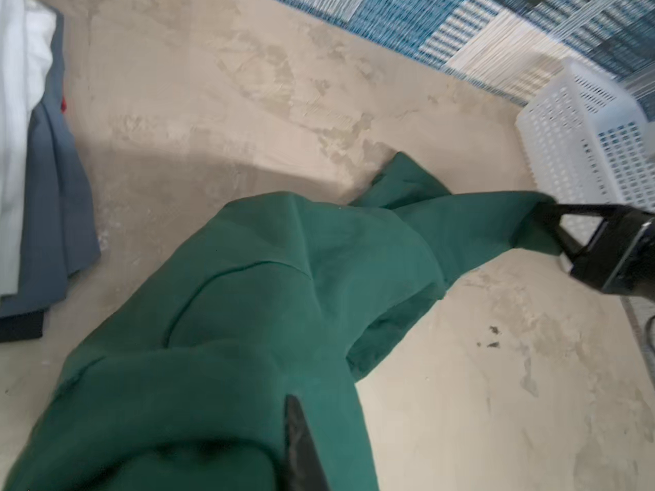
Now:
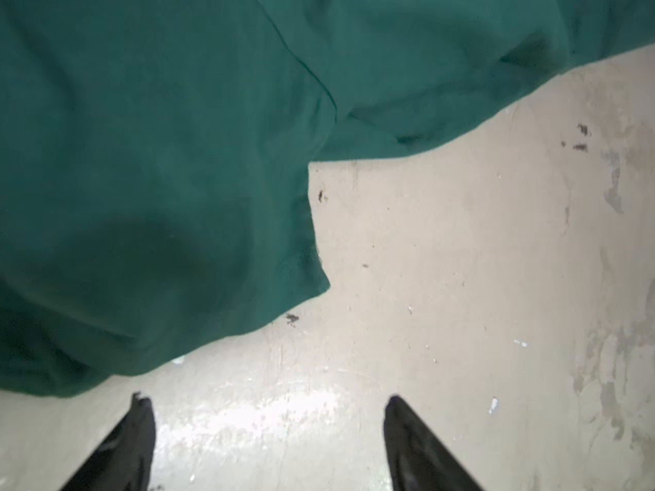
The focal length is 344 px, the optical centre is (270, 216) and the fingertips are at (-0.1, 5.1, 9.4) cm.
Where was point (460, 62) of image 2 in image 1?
[387, 306]
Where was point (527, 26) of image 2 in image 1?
[428, 278]
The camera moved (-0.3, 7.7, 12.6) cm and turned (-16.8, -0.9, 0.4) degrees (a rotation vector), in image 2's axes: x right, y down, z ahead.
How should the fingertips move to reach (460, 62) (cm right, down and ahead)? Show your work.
Same point in image 1: (387, 306)
Lens distortion: small, but non-square pixels can throw off triangulation
Depth by eye: about 19.9 cm
Right of the camera: about 11.0 cm
Down from the camera: about -8.3 cm
From the fingertips = (right, down, depth) - fingertips = (11.0, -8.3, 19.9) - (-0.1, 5.1, 9.4) = (11.1, -13.4, 10.5) cm
Would closing now pinch that exact spot? no
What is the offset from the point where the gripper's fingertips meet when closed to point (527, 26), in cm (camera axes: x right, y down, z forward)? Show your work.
Same point in image 1: (428, 278)
Lens distortion: small, but non-square pixels can throw off triangulation
Depth by eye: about 20.0 cm
Right of the camera: about 15.0 cm
Down from the camera: about -10.3 cm
From the fingertips = (right, down, depth) - fingertips = (15.0, -10.3, 20.0) - (-0.1, 5.1, 9.4) = (15.1, -15.4, 10.6) cm
Would closing now pinch that exact spot? no
